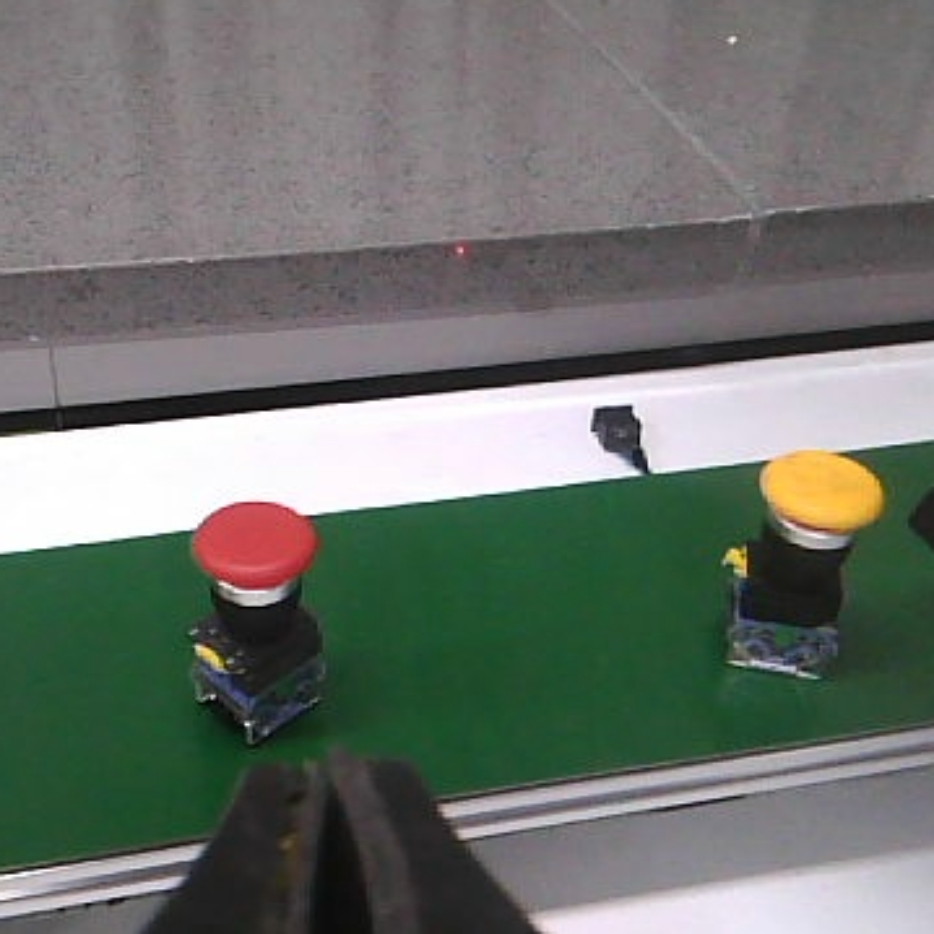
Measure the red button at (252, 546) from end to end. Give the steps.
Actual size ~ 3.7 cm
Edge pixels: (193, 546), (316, 546)
Size in pixels = 316 - 193 = 123 px
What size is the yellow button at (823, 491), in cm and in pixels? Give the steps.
Actual size ~ 3.6 cm
Edge pixels: (763, 491), (883, 491)
Size in pixels = 883 - 763 = 120 px
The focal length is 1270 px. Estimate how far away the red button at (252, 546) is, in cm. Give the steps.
Depth = focal length * actual size / size in pixels = 1270 * 3.7 / 123 = 38.2 cm
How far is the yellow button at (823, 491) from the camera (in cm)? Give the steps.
Depth = focal length * actual size / size in pixels = 1270 * 3.6 / 120 = 38.1 cm
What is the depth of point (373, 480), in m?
0.645
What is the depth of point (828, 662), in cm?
44.7
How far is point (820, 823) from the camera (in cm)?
48.5
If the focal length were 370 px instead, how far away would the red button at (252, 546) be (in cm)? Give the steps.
Depth = focal length * actual size / size in pixels = 370 * 3.7 / 123 = 11.1 cm
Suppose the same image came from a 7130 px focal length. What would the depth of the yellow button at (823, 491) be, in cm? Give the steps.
Depth = focal length * actual size / size in pixels = 7130 * 3.6 / 120 = 213.9 cm
